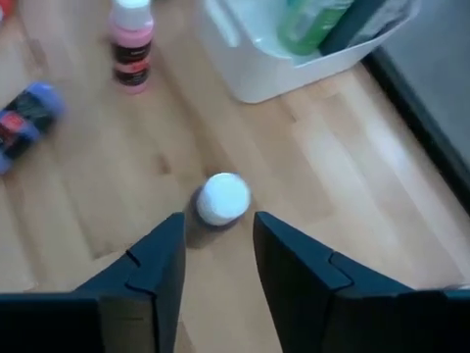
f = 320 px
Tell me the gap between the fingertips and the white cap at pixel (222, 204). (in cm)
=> Roughly 6.8 centimeters.
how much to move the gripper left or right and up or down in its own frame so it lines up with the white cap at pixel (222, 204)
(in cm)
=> Right by 0.4 centimeters; down by 2.3 centimeters.
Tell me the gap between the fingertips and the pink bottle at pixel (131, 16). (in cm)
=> Roughly 18.2 centimeters.
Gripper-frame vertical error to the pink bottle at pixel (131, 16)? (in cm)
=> Up by 8.1 centimeters.
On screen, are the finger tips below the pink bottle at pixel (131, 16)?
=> Yes.
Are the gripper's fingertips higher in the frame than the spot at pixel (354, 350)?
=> Yes.
